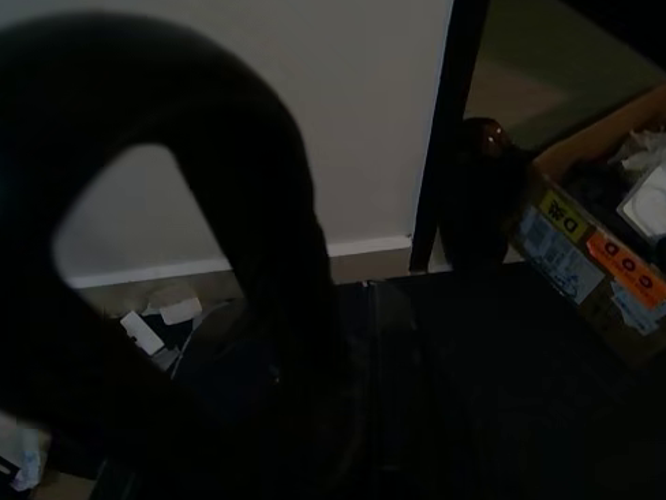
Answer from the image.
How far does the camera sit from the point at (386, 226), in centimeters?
Estimated at 75 cm.

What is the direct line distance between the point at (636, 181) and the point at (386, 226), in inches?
14 in or so.

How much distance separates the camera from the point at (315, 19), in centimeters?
Around 48 cm.

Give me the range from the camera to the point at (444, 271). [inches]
The camera is 33 in from the point at (444, 271).

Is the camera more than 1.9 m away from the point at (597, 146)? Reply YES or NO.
NO

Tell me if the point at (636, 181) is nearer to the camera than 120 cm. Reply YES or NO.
YES

